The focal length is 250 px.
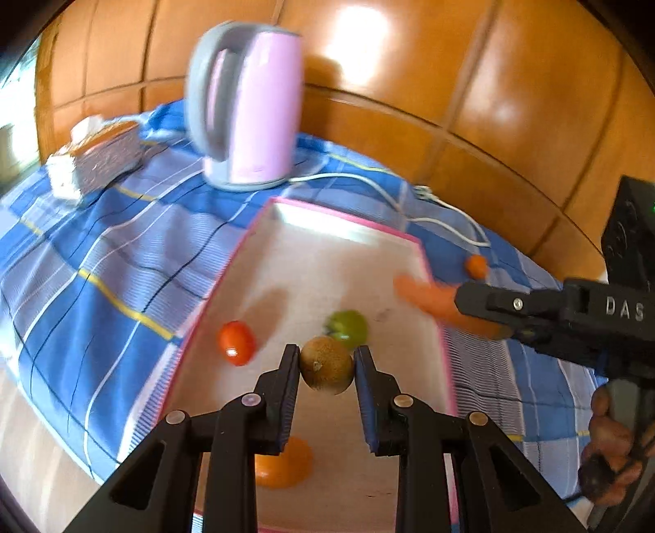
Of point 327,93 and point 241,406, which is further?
point 327,93

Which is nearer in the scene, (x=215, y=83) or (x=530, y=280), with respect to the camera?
(x=215, y=83)

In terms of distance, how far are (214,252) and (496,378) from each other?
328mm

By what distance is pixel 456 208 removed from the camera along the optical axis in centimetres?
45.0

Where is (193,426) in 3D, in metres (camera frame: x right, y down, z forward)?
(-0.043, 0.046, 0.065)

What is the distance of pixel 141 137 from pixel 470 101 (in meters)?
0.617

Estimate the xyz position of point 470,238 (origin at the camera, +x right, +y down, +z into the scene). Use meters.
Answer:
(0.273, -0.090, 0.410)

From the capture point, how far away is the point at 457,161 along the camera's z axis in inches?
16.60

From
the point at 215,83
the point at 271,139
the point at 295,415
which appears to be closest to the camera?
the point at 295,415

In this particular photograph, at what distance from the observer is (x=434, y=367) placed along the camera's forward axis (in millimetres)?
188

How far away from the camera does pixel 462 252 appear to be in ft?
1.193

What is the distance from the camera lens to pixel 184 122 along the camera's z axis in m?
0.426

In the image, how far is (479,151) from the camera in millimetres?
393

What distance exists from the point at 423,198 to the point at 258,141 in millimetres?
351

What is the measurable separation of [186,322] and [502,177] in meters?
0.608

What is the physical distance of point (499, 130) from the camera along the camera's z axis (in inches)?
13.56

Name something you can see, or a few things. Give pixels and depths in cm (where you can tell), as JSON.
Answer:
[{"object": "tissue box", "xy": [102, 158]}, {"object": "pink-rimmed tray", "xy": [340, 254], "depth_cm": 27.3}, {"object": "pink electric kettle", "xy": [250, 106], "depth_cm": 23.6}, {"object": "blue checked cloth", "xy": [102, 254]}, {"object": "green fruit", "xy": [348, 325], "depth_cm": 17.7}, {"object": "red tomato", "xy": [235, 343], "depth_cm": 14.9}]

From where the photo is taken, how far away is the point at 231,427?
0.204ft
